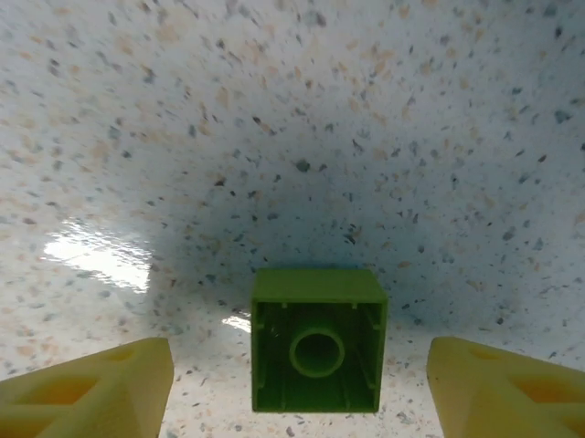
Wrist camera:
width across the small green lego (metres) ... 0.03
